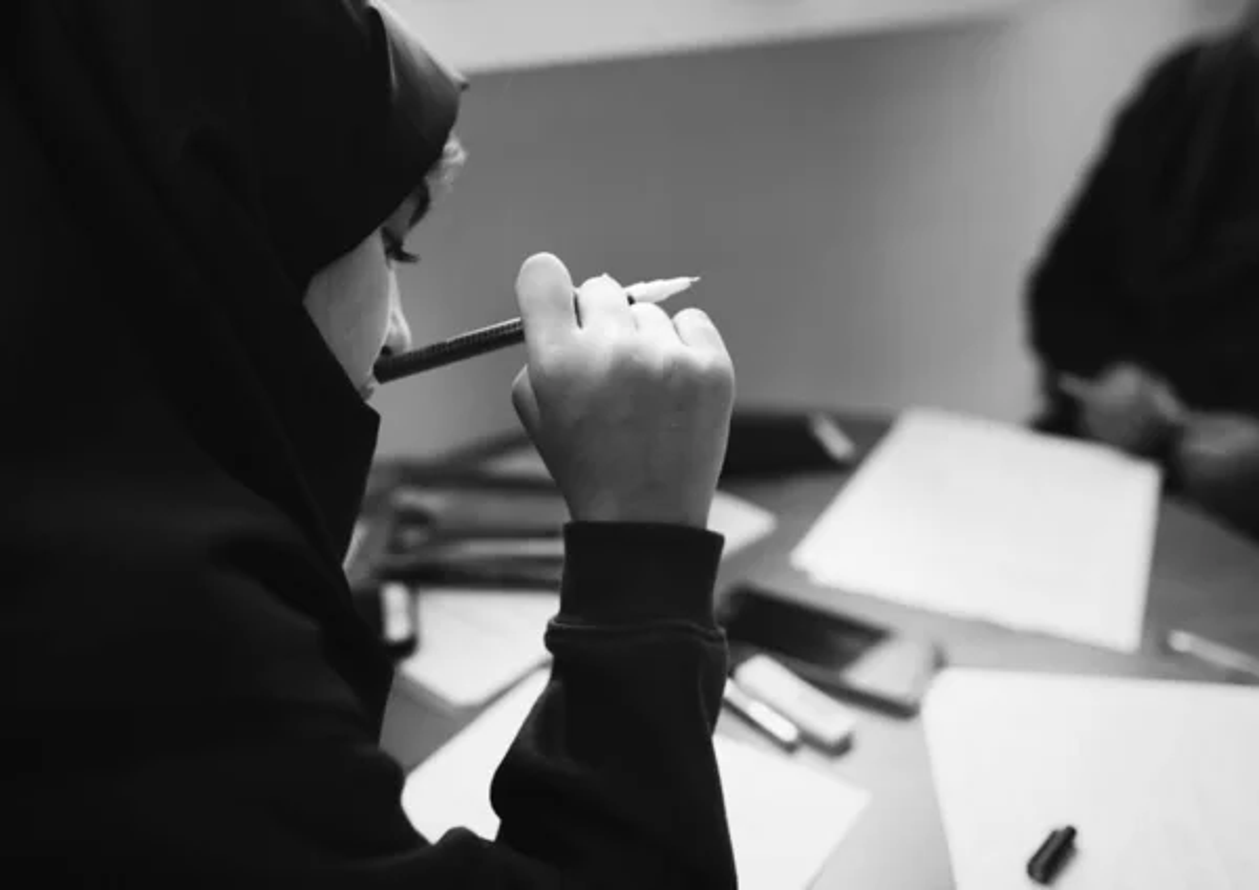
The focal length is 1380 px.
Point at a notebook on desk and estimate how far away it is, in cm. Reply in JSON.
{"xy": [993, 527], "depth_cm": 96.7}
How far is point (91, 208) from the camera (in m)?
0.55
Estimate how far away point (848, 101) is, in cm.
135.9
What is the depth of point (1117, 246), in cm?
140.5
